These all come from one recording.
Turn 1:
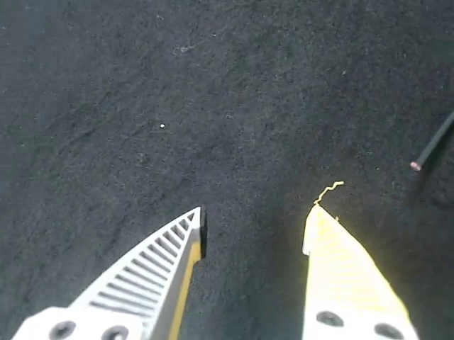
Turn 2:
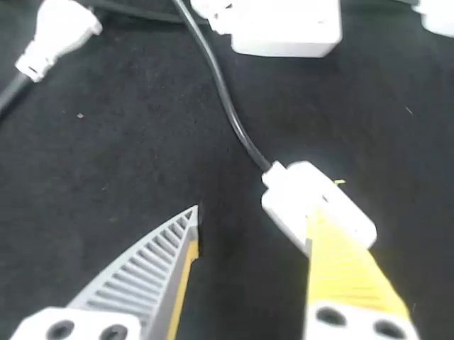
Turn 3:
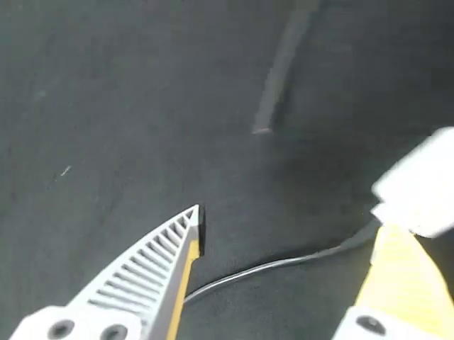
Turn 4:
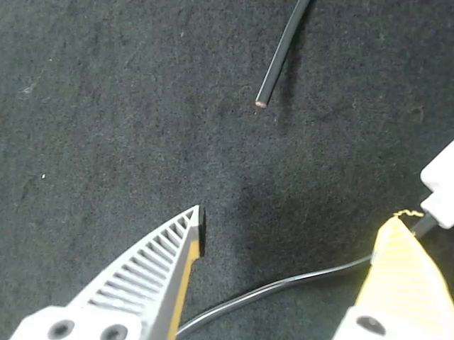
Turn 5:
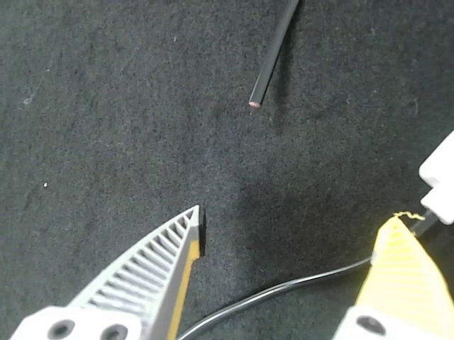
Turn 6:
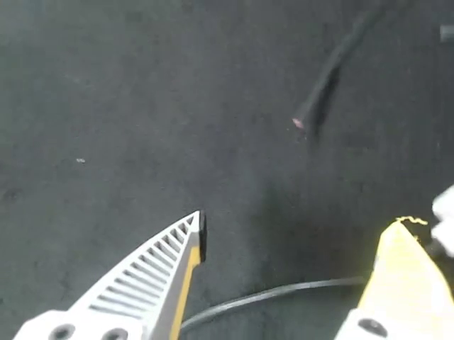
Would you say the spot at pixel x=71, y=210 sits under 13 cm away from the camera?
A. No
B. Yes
A.
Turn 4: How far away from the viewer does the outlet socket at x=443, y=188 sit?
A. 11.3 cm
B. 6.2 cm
A.
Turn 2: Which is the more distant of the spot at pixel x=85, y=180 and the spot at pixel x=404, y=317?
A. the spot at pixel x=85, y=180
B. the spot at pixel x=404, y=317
A.
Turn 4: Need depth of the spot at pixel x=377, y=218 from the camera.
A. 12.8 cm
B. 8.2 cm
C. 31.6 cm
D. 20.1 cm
A.
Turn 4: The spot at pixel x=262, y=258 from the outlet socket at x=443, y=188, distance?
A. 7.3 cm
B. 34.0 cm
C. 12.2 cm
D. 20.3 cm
A.
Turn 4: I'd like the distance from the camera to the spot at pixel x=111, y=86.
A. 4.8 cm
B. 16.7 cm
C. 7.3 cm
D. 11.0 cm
B.
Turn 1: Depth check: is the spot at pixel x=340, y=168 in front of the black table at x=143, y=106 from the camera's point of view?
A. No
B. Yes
B.
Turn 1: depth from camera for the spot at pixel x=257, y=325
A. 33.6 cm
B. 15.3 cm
B.
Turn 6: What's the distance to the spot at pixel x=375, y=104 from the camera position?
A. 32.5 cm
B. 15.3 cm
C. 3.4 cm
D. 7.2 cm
B.
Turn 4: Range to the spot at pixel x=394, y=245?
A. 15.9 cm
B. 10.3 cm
B.
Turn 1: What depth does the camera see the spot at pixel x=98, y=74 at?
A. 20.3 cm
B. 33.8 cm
A.
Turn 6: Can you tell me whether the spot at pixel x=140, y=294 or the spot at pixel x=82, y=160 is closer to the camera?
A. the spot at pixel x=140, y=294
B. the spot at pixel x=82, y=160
A.
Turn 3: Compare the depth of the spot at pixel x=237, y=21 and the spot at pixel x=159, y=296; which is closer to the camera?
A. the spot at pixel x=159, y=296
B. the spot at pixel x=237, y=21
A.
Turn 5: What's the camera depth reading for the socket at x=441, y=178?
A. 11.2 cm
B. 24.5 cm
A.
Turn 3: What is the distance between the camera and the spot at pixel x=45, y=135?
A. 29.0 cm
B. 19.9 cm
B.
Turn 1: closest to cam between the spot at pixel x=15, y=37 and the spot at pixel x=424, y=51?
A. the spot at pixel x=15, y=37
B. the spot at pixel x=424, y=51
B.
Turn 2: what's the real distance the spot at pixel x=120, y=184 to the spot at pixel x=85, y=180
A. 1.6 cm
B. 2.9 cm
A.
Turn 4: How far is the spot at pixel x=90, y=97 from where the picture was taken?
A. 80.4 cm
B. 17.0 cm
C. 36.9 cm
B.
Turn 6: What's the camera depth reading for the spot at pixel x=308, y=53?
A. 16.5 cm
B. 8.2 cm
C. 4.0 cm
A.
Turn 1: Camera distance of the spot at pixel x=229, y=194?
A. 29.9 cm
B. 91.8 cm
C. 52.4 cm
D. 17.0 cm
D.
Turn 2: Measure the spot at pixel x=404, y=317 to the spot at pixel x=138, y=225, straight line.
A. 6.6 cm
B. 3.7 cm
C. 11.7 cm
C.
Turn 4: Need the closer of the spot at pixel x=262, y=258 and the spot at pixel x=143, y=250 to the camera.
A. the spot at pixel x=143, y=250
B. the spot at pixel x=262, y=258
A.
